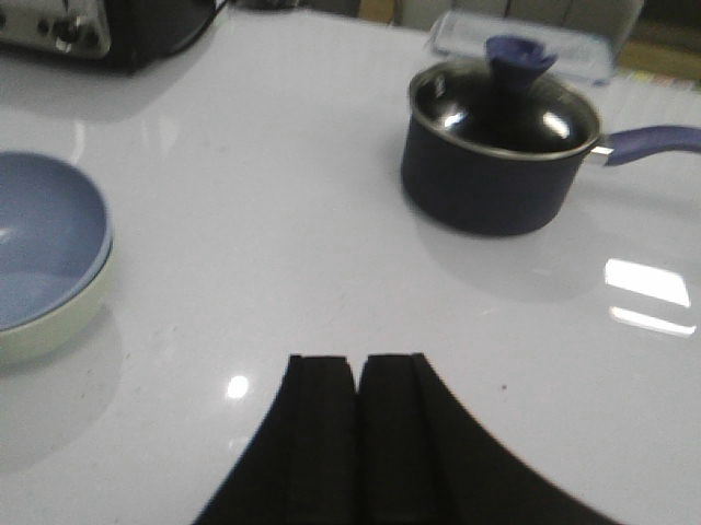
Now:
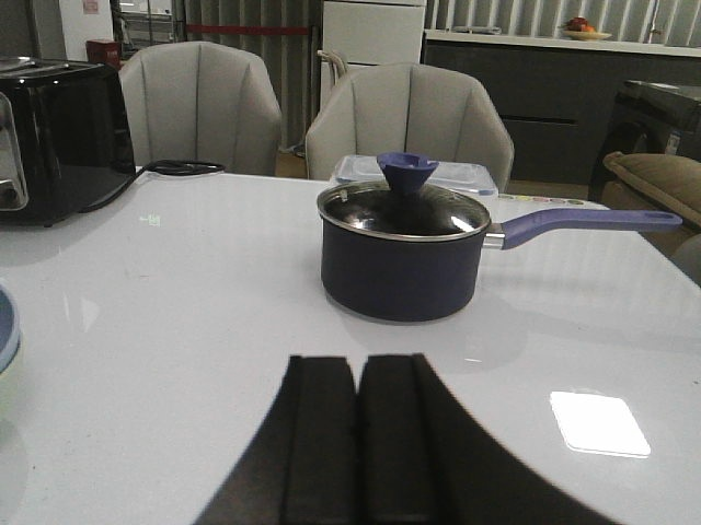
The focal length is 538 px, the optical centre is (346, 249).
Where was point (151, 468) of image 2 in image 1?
[229, 369]
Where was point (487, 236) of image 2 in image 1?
[591, 153]
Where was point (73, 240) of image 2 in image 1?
[155, 95]
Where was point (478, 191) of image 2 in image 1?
[592, 81]
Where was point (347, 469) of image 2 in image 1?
on the gripper
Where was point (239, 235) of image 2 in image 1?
[319, 103]
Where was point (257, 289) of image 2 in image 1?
[334, 177]
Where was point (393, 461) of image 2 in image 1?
on the gripper
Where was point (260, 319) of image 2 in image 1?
[334, 216]
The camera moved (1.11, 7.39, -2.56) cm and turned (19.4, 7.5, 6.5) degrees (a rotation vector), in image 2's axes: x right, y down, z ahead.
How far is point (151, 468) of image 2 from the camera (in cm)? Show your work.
Same point in image 1: (229, 369)
Lens distortion: small
Corrected for the turn = (229, 369) rotated by (-19.4, -7.5, -6.5) degrees = (156, 616)
Parallax in y = 616 - 468 = 148 px
Pixels from centre = 616 - 249 = 367 px
Depth = (focal length * move down - pixels from centre * move ahead) / parallax = (538 * 7.39 - 367 * (-2.56)) / 148 = (3975.82 - (-939.52)) / 148 = 4915.34 / 148 = 33.2 cm
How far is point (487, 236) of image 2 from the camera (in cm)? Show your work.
Same point in image 1: (591, 153)
Lens distortion: small
Corrected for the turn = (591, 153) rotated by (-19.4, -7.5, -6.5) degrees = (507, 315)
Parallax in y = 315 - 236 = 79 px
Pixels from centre = 315 - 249 = 66 px
Depth = (focal length * move down - pixels from centre * move ahead) / parallax = (538 * 7.39 - 66 * (-2.56)) / 79 = (3975.82 - (-168.96)) / 79 = 4144.78 / 79 = 52.5 cm
